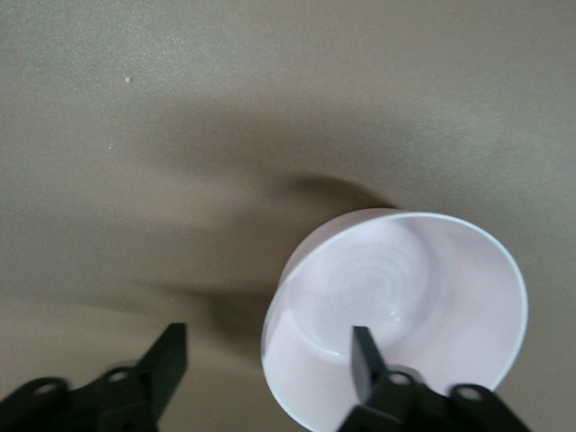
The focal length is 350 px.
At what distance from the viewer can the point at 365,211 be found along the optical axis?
175 millimetres

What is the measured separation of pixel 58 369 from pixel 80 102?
139 mm

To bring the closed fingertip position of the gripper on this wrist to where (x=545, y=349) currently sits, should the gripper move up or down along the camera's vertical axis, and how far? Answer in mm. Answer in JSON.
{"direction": "down", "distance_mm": 22}

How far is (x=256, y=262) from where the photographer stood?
18.0cm

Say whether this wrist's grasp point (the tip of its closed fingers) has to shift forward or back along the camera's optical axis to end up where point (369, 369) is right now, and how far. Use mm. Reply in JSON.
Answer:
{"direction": "back", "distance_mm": 44}

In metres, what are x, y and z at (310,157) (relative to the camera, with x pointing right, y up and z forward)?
(0.009, 0.030, 0.167)

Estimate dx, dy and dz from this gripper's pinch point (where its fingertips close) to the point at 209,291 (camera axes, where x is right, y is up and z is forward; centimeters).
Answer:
(-3.2, 2.5, 1.7)

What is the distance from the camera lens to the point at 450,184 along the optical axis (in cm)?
18.0

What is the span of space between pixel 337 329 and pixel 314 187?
3.14 inches

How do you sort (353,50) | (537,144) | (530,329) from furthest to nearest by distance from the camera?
(530,329)
(537,144)
(353,50)

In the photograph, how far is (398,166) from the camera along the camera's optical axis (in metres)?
0.17

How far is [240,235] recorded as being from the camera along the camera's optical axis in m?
0.17

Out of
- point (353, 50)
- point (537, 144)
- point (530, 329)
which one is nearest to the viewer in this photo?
point (353, 50)

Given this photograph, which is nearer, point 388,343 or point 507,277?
point 507,277

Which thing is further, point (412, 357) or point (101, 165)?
point (412, 357)

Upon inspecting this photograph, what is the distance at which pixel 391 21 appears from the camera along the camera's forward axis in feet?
0.50

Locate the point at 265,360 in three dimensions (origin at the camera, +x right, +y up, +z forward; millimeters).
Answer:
(-11, -62, 153)

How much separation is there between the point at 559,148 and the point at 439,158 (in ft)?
0.22

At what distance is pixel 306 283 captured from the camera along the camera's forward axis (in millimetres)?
182

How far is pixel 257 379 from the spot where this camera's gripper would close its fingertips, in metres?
0.05

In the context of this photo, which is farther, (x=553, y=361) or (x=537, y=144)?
(x=553, y=361)

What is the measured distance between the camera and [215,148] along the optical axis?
160 millimetres

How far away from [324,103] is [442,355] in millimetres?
145

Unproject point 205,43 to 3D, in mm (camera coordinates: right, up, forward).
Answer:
(-36, 75, 147)

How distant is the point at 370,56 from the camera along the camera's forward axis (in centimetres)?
15.6

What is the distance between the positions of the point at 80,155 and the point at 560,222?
9.89 inches

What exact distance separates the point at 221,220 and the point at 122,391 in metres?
0.09
